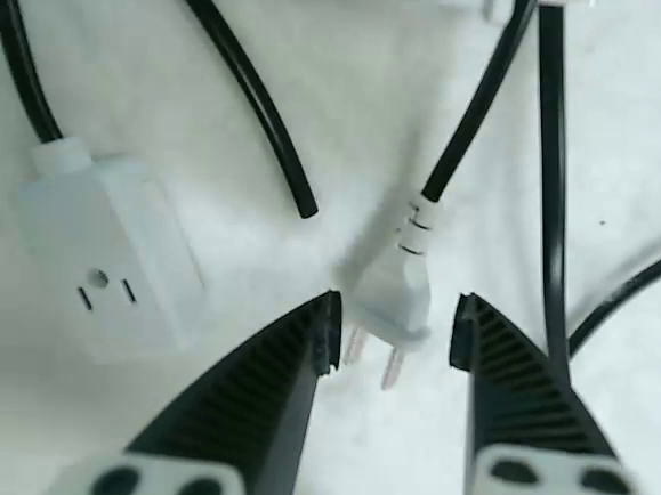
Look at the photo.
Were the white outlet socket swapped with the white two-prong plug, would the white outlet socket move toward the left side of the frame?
no

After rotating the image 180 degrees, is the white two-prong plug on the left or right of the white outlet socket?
left

